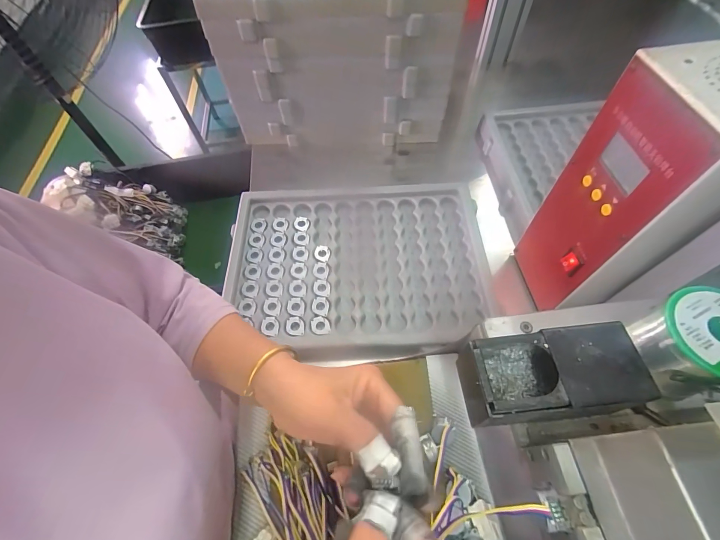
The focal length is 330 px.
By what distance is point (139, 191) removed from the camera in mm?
856

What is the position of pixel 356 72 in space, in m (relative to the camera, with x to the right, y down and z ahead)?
(-0.005, -0.332, 0.561)

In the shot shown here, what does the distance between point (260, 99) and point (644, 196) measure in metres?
0.590

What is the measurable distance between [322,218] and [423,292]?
0.702 ft

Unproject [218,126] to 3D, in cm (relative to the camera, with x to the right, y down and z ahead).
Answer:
(-91.6, -93.0, 216.2)

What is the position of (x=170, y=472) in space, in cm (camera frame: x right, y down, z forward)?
(-11.4, 12.2, 20.1)

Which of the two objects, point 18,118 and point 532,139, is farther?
point 18,118

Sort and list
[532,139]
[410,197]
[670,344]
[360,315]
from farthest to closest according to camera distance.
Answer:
[532,139]
[410,197]
[360,315]
[670,344]

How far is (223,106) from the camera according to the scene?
2.054m

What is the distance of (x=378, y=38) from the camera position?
518mm

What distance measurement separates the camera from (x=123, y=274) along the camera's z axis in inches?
10.80

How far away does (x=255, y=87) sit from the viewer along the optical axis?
587mm

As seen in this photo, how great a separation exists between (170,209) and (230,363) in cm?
76.5

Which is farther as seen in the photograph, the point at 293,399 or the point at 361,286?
the point at 361,286

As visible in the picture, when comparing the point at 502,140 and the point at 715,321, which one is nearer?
the point at 715,321

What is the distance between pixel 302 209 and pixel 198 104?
1830 millimetres

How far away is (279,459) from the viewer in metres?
0.352

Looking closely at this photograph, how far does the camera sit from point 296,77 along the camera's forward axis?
561 millimetres

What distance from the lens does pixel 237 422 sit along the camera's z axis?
386 millimetres

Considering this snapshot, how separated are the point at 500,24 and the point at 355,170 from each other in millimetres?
493

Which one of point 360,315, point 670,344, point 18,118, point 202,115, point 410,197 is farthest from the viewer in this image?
point 202,115

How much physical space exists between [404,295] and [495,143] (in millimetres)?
403

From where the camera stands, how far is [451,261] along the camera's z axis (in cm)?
51.7
